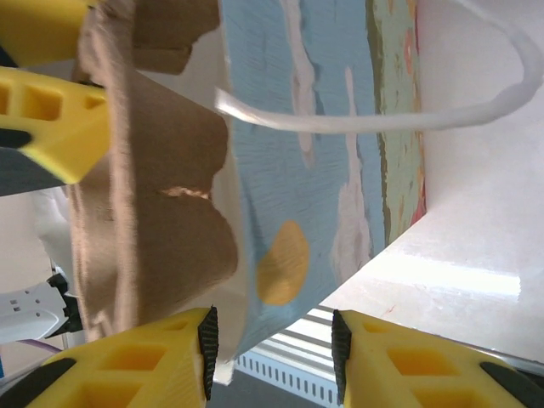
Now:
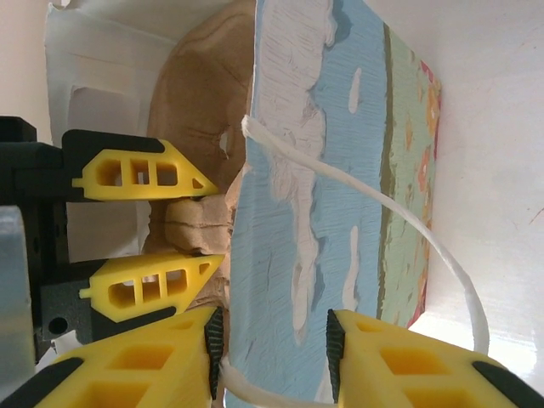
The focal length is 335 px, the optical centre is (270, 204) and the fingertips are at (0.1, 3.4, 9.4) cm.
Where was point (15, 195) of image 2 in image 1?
out of view
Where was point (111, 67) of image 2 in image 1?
out of view
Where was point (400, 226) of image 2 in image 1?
[393, 95]
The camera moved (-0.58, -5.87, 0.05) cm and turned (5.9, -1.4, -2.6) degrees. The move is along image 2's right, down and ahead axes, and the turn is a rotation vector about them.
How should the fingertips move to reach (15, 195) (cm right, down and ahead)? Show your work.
In image 1: out of view, so can't triangulate
Depth ≈ 11.5 cm
Right of the camera = (x − centre x) × depth / focal length = (15 − 270) × 11.5 / 335 = -8.8 cm
Down from the camera = (y − centre y) × depth / focal length = (195 − 204) × 11.5 / 335 = -0.3 cm
From the fingertips = (right, down, depth) − fingertips = (-8.8, -0.3, 11.5) − (0.1, 3.4, 9.4) = (-8.9, -3.7, 2.1) cm
Between the fingers? no
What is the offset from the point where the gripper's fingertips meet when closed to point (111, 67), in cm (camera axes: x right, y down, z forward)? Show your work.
In image 1: out of view, so can't triangulate
Depth ≈ 18.0 cm
Right of the camera = (x − centre x) × depth / focal length = (111 − 270) × 18.0 / 335 = -8.5 cm
Down from the camera = (y − centre y) × depth / focal length = (67 − 204) × 18.0 / 335 = -7.4 cm
From the fingertips = (right, down, depth) − fingertips = (-8.5, -7.4, 18.0) − (0.1, 3.4, 9.4) = (-8.6, -10.8, 8.6) cm
Between the fingers? no
